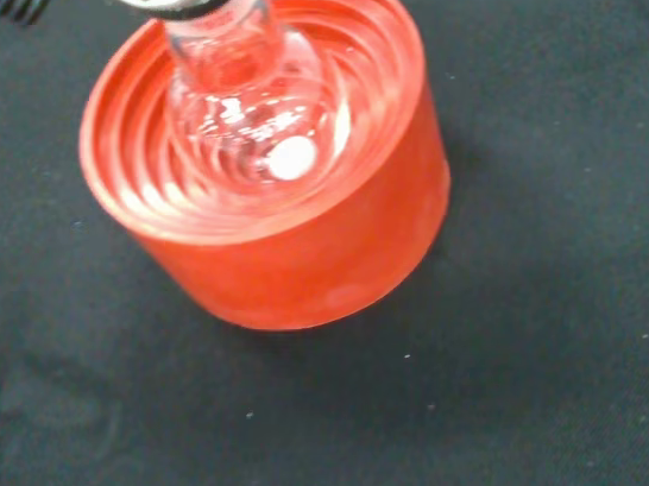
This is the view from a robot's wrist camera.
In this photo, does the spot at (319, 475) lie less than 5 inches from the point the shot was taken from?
no
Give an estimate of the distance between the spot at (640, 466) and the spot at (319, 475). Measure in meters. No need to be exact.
Approximately 0.07 meters.
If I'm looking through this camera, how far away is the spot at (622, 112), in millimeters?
Maybe 215 millimeters.
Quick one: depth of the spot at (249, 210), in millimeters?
Close to 186 millimeters.
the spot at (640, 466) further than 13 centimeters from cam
yes
